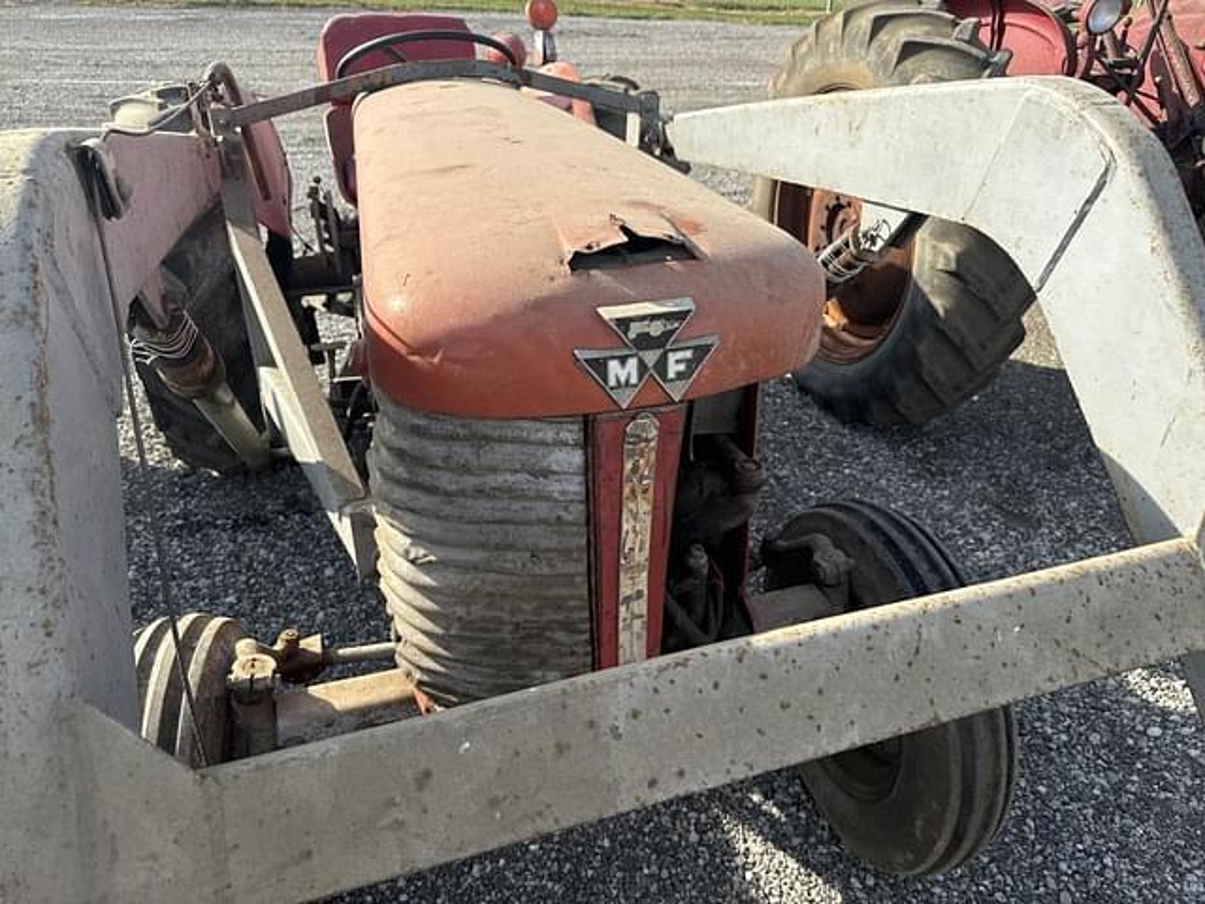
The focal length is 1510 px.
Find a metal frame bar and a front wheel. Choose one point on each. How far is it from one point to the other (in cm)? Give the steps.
Metal frame bar: pixel (428, 72), depth ≈ 302.5 cm
Front wheel: pixel (915, 769), depth ≈ 254.0 cm
Gap across the image ≈ 155.9 cm
Depth gap = 302.5 - 254.0 = 48.5 cm
Distance = √(gap across the image² + depth gap²) = √(155.9² + 48.5²) = 163.3 cm
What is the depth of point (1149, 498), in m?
2.12
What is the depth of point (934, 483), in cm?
381.7
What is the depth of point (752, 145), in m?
2.88
